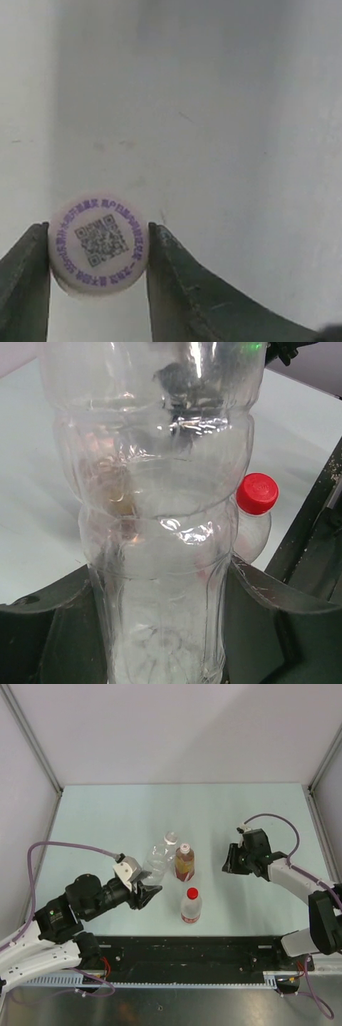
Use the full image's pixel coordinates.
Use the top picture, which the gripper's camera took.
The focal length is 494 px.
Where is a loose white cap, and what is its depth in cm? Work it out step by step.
Location: (98, 244)
Opposite edges: (98, 192), (98, 294)
Size in the image = 294 - 192 = 102 px
Real size ~ 2.7 cm
Distance from the camera = focal length * real size / size in the image = 494 * 2.7 / 102 = 13.1 cm
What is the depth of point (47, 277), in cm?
13.1
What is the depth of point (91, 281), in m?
0.13
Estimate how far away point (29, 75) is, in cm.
20.0
